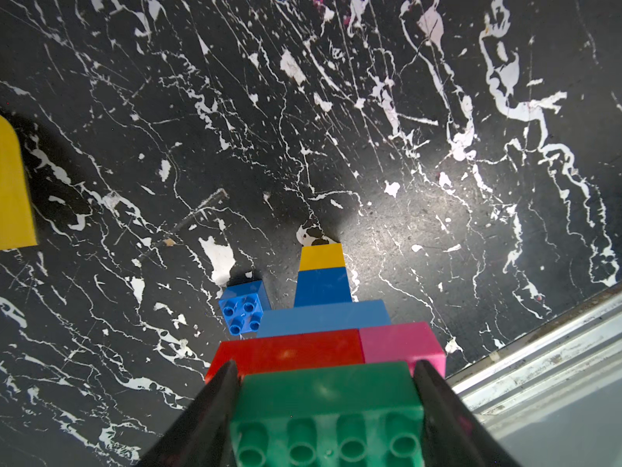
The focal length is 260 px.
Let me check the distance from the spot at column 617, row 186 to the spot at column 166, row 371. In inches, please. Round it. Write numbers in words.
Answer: Sixteen inches.
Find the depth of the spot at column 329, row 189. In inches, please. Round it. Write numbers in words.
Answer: Eight inches.
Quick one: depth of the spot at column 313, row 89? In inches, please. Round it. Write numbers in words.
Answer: Seven inches.
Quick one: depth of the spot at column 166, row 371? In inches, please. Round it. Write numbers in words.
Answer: Ten inches.
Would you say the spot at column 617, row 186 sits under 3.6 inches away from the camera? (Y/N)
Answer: N.
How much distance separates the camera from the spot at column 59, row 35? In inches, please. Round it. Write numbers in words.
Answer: Seven inches.
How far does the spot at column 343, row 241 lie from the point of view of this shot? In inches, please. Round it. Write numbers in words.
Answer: Eight inches.
